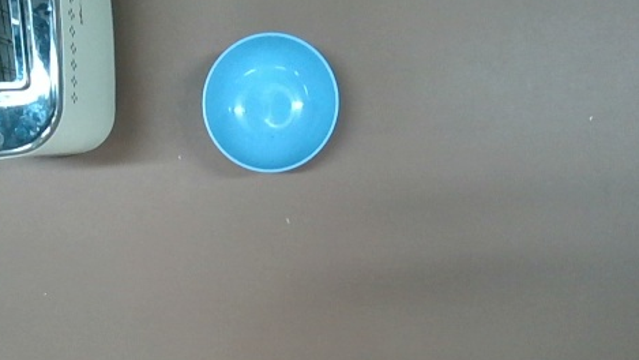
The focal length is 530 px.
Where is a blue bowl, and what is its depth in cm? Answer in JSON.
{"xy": [270, 96], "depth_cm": 55.7}
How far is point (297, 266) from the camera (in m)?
0.604
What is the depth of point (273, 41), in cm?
52.4
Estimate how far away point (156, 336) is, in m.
0.624
